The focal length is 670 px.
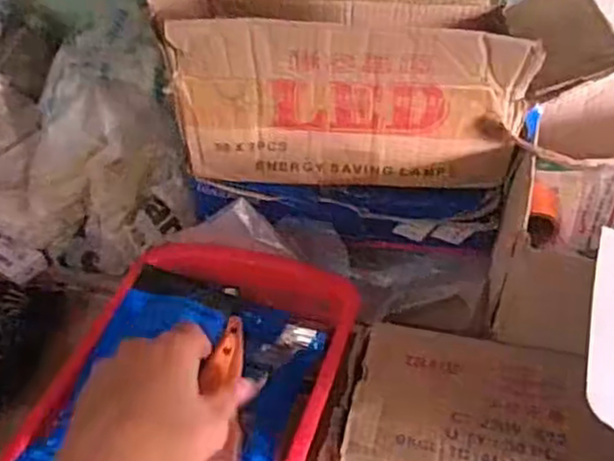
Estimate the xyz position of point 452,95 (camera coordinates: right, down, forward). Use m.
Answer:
(0.112, -0.104, 0.513)

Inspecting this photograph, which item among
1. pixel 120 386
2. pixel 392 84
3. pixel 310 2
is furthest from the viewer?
pixel 310 2

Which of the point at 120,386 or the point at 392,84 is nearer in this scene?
the point at 120,386

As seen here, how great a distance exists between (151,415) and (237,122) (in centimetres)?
25.6

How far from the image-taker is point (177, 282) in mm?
586

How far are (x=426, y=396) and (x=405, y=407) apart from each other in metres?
0.02

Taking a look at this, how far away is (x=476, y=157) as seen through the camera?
1.823 feet

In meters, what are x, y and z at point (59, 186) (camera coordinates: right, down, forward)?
(-0.247, -0.044, 0.661)

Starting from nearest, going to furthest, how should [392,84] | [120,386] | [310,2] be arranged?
1. [120,386]
2. [392,84]
3. [310,2]

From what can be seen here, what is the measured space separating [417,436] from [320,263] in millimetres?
176

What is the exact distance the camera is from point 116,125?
0.64 m

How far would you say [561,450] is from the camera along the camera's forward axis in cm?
44.4

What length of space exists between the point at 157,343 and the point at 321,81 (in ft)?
0.77

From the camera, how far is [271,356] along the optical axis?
21.43 inches

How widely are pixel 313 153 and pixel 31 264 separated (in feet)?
1.06

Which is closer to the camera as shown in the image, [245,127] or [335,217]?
[245,127]

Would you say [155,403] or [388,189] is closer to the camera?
[155,403]

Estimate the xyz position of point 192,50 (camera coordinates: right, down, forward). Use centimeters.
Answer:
(-8.5, -13.3, 49.0)

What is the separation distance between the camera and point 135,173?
2.153ft

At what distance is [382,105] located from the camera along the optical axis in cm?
52.6

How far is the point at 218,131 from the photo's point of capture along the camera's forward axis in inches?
21.63

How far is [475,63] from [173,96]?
0.23 meters

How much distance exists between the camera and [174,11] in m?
0.48
